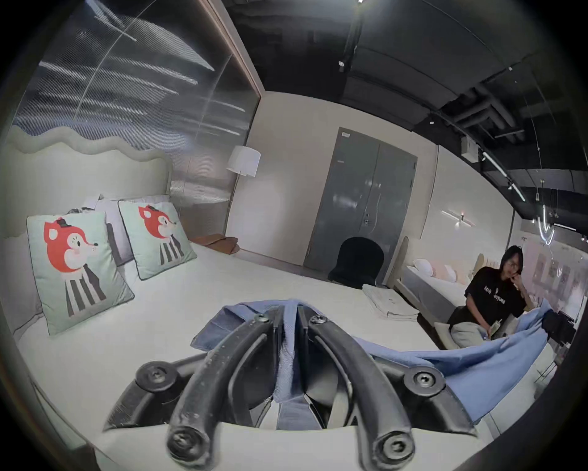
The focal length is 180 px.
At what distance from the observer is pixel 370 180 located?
2.530 meters

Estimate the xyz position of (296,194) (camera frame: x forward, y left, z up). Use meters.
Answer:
(2.638, -0.038, 0.627)

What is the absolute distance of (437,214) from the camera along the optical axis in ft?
8.113

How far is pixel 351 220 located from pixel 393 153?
136.8 cm

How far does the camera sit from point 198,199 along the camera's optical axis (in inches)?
70.27

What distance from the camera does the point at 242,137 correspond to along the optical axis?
7.781 ft

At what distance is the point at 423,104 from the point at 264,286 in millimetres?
2853

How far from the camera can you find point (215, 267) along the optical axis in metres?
0.953

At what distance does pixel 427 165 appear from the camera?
2.361 meters

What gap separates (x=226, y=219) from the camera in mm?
2661

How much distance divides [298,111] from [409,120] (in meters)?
1.842

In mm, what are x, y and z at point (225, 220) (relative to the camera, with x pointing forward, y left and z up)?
(2601, 1070, 234)

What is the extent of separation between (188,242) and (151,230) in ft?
0.894

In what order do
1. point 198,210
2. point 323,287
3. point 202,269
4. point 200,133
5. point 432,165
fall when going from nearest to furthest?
point 202,269
point 323,287
point 200,133
point 198,210
point 432,165

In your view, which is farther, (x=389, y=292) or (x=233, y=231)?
(x=233, y=231)

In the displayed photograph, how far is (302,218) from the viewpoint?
8.847 feet

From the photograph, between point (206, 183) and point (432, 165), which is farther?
point (432, 165)

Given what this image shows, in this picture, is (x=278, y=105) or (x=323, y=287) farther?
(x=278, y=105)

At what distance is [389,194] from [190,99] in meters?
2.927

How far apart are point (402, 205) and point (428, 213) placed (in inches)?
23.32

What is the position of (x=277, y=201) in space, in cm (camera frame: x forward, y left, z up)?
(267.3, 24.8, 52.3)

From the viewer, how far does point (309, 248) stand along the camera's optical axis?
2804 millimetres

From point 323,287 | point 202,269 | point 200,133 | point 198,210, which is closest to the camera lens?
point 202,269
